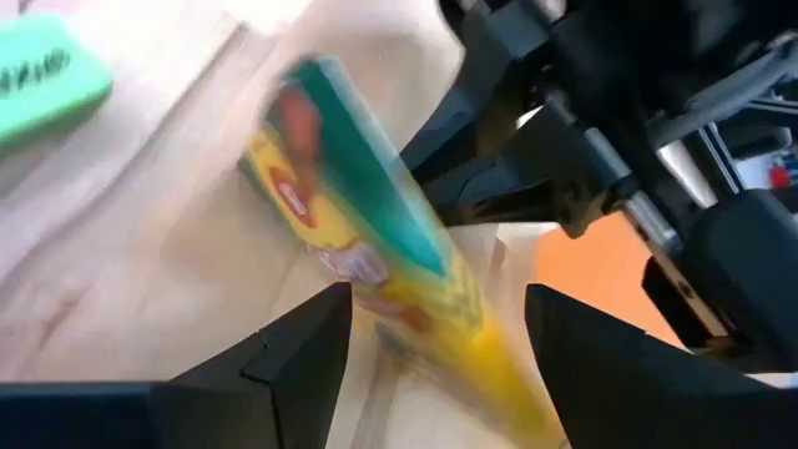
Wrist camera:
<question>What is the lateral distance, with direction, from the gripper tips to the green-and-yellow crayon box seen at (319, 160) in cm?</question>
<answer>2.9cm to the left</answer>
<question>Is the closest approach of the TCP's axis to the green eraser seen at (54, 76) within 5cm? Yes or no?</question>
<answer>no</answer>
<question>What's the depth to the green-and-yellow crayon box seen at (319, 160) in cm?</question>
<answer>9.2cm</answer>
